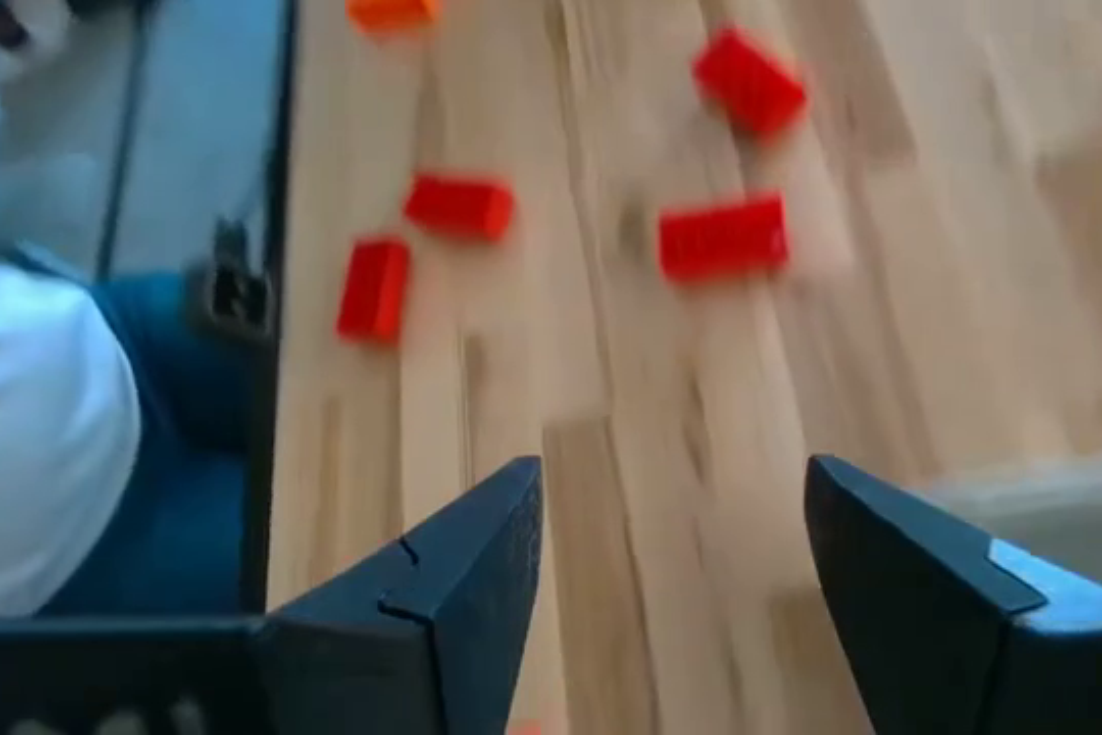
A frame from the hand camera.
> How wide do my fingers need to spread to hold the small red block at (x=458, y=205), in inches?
1.4 inches
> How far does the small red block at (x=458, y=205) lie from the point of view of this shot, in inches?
15.5 inches
